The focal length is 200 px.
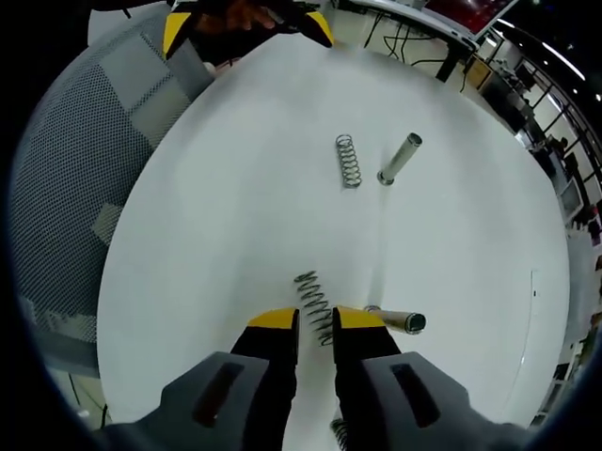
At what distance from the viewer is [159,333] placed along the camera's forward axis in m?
0.100

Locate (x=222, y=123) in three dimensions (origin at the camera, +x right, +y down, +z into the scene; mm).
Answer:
(-91, -102, 176)

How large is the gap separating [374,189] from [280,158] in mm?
86

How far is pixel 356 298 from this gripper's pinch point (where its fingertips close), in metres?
0.030

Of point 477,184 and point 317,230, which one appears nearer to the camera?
point 317,230

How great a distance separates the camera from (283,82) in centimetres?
21.5

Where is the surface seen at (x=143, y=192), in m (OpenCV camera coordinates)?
(-0.157, -0.028, 0.139)

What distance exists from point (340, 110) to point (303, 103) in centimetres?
4.4

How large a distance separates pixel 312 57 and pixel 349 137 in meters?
0.215

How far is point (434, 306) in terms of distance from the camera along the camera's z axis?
0.430 ft

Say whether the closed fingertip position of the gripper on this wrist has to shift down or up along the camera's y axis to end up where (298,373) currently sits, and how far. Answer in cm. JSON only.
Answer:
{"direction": "down", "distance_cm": 4.1}

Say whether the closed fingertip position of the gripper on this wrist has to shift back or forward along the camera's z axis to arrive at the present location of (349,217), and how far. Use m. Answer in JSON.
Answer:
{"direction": "forward", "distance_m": 0.026}

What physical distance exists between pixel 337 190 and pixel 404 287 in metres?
0.095

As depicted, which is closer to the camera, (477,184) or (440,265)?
(440,265)

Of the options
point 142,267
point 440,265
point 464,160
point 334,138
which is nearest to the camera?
point 142,267

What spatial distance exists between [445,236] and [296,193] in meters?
0.143

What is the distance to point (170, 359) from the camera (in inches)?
3.67

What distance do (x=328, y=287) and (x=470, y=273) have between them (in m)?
0.148

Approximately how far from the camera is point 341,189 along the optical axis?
161 millimetres

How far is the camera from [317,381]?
0.104m

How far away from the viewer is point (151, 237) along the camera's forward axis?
126 millimetres

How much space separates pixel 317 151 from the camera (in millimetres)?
173

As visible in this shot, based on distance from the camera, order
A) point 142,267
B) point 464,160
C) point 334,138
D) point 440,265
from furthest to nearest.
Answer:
point 464,160 → point 334,138 → point 440,265 → point 142,267

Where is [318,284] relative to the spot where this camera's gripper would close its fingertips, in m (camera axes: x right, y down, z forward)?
(0.002, -0.019, 0.005)

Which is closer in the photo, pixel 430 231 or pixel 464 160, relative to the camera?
pixel 430 231

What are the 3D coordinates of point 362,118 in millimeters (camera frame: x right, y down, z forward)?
(60, -117, 201)

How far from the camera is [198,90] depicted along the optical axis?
0.660 ft
